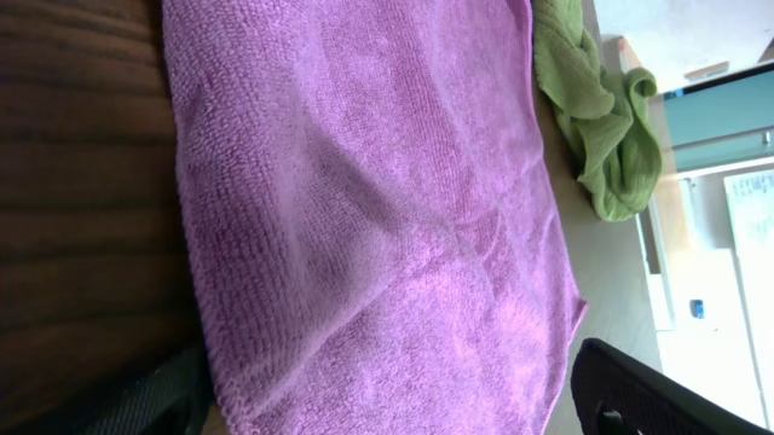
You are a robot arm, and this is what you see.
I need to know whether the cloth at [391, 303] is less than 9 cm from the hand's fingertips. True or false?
true
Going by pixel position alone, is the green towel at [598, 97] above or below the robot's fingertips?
above
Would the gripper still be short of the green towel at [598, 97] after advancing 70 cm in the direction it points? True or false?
false
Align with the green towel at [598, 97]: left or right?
right
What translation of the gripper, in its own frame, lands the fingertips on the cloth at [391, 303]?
right by 0.1 cm, then down by 2.6 cm, then forward by 5.4 cm
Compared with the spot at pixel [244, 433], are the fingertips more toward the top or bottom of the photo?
top
